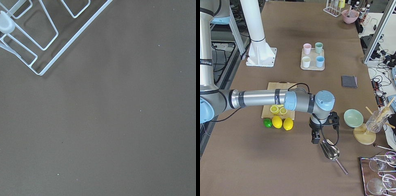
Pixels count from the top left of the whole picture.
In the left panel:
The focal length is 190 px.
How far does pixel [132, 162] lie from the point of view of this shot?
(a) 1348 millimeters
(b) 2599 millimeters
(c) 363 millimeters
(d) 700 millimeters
c
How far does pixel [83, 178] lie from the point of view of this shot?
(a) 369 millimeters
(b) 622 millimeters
a
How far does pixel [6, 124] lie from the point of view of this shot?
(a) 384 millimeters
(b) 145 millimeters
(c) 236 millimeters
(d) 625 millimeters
a
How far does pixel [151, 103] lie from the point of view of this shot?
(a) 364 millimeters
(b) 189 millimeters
a
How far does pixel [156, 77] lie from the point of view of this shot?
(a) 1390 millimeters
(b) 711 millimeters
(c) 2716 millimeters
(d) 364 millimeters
d
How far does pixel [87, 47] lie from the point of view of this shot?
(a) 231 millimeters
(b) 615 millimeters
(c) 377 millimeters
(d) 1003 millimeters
c
